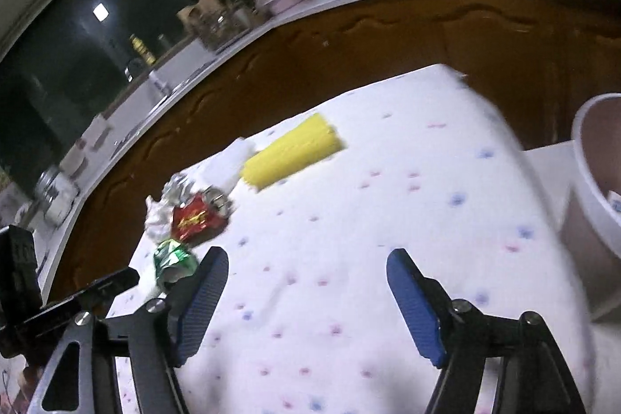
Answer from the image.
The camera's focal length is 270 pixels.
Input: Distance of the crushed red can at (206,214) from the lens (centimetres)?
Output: 38.7 centimetres.
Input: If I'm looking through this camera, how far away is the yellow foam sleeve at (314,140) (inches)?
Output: 14.9 inches.
